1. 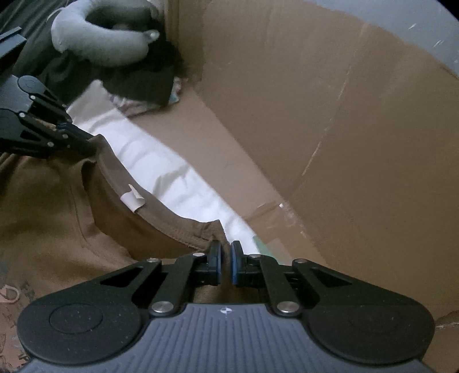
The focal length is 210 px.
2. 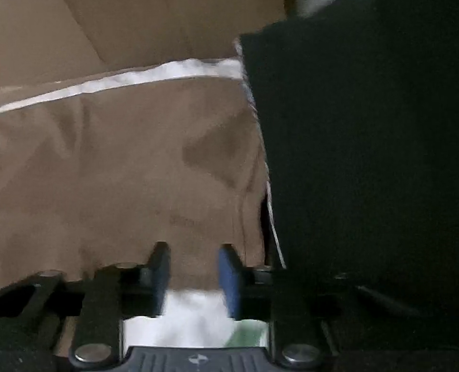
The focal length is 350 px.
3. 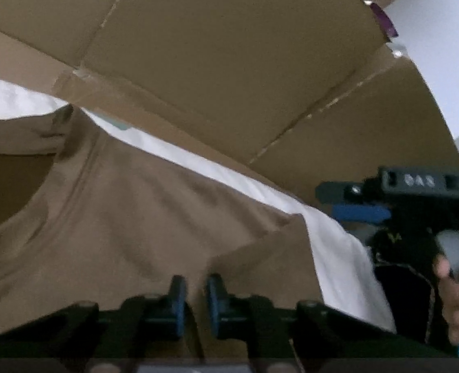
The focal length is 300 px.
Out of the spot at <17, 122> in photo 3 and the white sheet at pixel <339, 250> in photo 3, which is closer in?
The spot at <17, 122> in photo 3
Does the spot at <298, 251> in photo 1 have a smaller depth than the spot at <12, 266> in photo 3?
No
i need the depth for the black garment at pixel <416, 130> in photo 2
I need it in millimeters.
142 mm
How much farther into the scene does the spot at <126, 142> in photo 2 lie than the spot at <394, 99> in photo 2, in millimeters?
143 mm
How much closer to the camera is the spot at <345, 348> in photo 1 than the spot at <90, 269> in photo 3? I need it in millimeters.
93 mm
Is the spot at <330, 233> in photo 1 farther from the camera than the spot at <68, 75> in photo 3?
No
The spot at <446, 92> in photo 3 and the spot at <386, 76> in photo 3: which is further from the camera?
The spot at <446, 92> in photo 3
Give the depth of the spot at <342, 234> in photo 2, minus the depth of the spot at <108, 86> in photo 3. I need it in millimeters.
-123 mm
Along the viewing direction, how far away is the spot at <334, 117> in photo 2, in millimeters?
159 mm
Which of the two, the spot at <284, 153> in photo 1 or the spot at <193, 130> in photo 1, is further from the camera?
The spot at <193, 130> in photo 1
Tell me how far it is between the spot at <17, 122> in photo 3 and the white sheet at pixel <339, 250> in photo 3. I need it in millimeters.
346 mm
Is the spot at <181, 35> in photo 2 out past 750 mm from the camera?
No
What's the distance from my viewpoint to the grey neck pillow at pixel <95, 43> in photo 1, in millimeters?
242 mm
